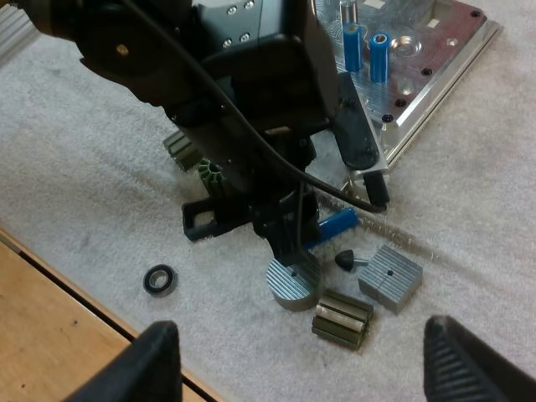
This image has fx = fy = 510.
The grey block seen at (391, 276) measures 1.7 inches across.
